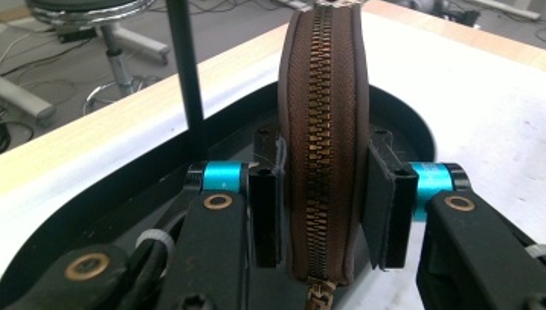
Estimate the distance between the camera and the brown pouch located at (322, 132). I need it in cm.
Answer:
Approx. 9.0 cm
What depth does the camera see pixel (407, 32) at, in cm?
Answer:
Approx. 43.3 cm
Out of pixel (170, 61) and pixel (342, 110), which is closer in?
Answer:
Pixel (342, 110)
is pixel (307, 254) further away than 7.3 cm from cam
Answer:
Yes
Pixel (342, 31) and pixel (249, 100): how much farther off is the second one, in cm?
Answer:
Approx. 18.5 cm
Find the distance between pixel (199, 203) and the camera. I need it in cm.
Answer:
Approx. 7.2 cm
